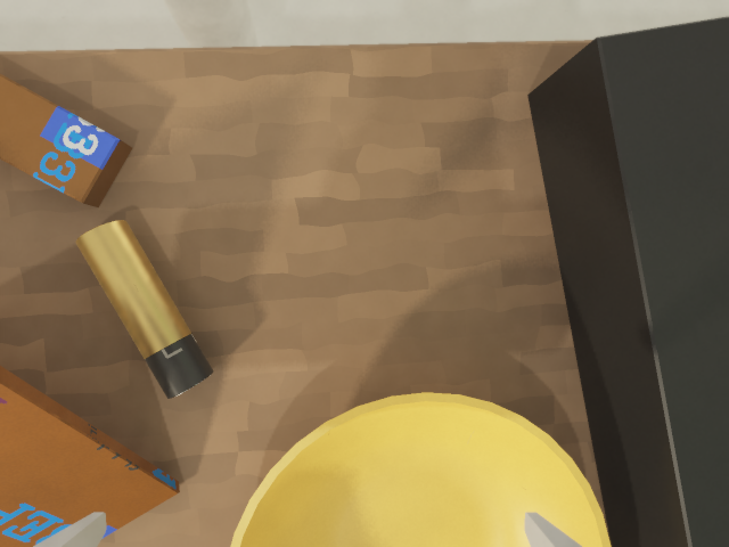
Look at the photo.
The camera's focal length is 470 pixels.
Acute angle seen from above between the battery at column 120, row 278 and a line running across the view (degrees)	61
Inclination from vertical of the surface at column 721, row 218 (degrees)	90
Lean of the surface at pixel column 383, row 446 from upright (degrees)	58
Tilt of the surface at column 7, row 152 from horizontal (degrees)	1
